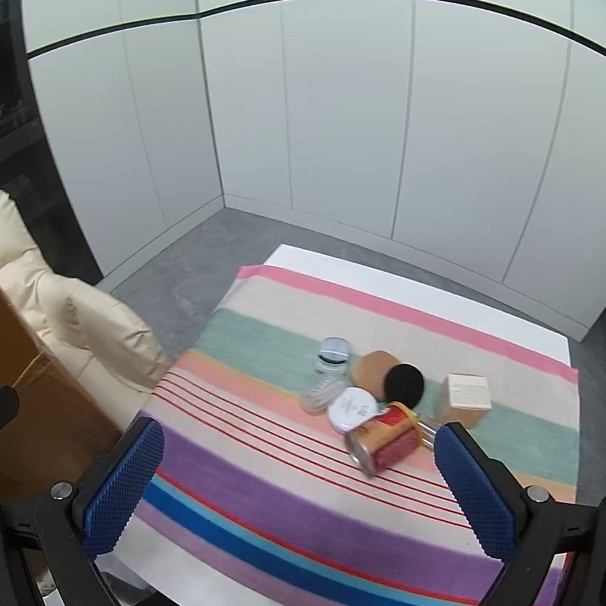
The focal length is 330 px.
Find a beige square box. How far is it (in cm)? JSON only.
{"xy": [464, 400], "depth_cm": 30.8}
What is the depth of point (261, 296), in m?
0.493
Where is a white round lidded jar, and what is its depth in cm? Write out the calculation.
Position in the image: (353, 409)
Endpoints: (329, 421), (372, 395)
Span in the image = sqrt((372 - 329)^2 + (421 - 395)^2) = 50 px
Real span ≈ 5.7 cm
Depth = focal length * real span / span in the image = 330 * 5.7 / 50 = 37.6 cm
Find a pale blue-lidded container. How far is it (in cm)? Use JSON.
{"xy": [334, 353], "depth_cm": 40.1}
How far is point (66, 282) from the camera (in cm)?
43.3
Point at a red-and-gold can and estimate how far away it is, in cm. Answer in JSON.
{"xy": [382, 440], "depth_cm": 28.5}
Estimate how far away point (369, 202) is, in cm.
116.1
